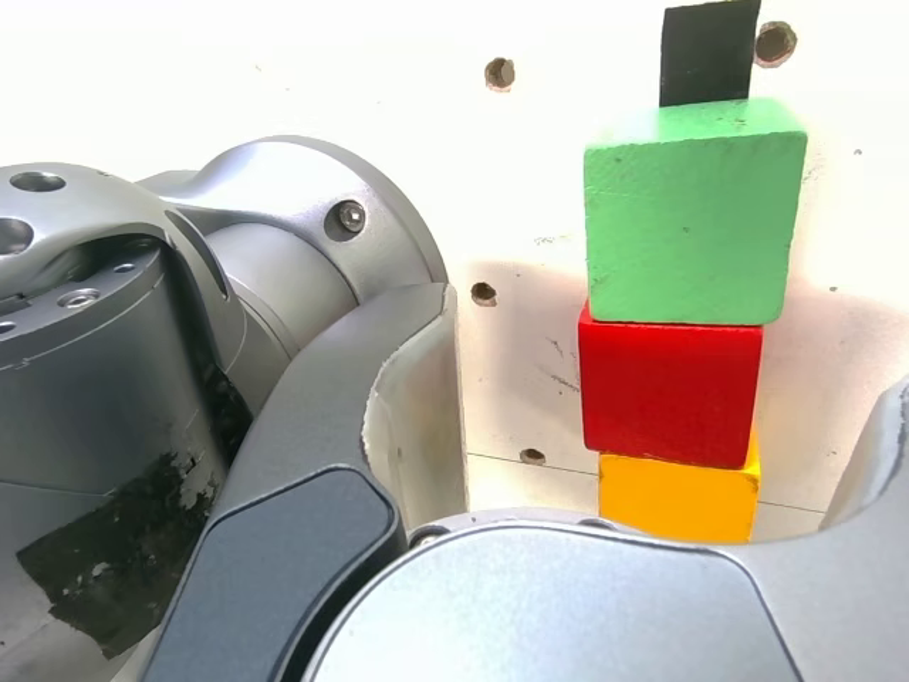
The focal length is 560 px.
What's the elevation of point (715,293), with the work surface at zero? 1.5 inches.
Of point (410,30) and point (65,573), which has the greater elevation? Point (65,573).
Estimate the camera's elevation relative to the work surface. 6.2 inches.
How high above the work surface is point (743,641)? 4.8 inches.
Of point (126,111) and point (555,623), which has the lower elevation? Point (126,111).
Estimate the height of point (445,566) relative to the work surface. 4.9 inches.
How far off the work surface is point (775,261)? 1.5 inches.
